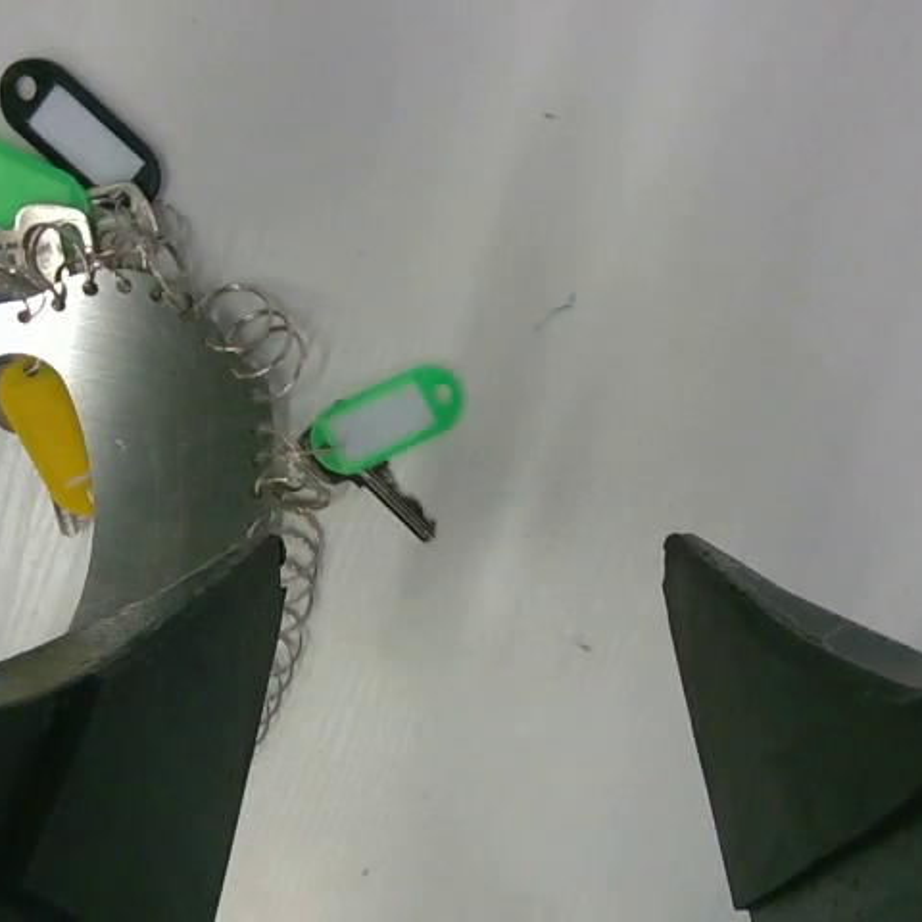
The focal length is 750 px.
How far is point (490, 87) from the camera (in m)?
0.22
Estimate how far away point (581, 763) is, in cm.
26.2
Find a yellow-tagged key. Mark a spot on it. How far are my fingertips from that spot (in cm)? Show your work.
Where the fingertips would meet: pixel (474, 548), depth ≈ 14.9 cm
Yellow-tagged key: pixel (33, 402), depth ≈ 20.8 cm
Ahead = object depth − fingertip depth = 20.8 − 14.9 = 5.9 cm
Right of the fingertips ≈ -12.4 cm
Down from the fingertips ≈ -3.4 cm
Total distance = √(ahead² + right² + down²) = √(5.9² + (-12.4)² + (-3.4)²) = 14.1 cm
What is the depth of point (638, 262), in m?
0.24
